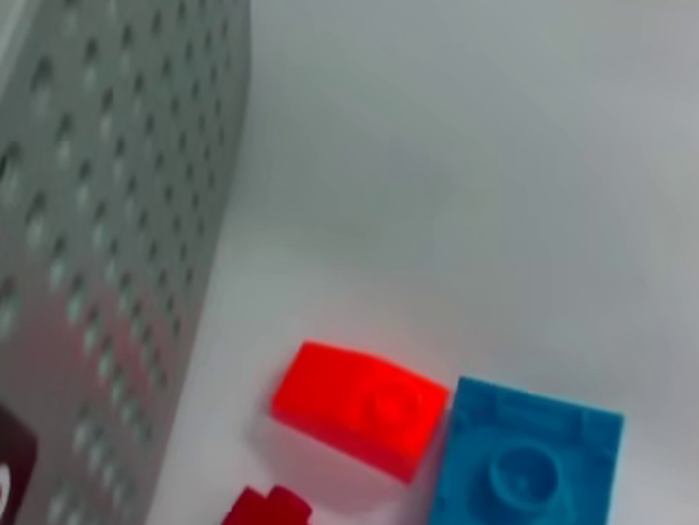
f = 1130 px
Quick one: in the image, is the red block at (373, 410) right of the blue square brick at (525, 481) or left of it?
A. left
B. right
A.
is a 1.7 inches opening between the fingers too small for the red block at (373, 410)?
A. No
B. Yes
A.
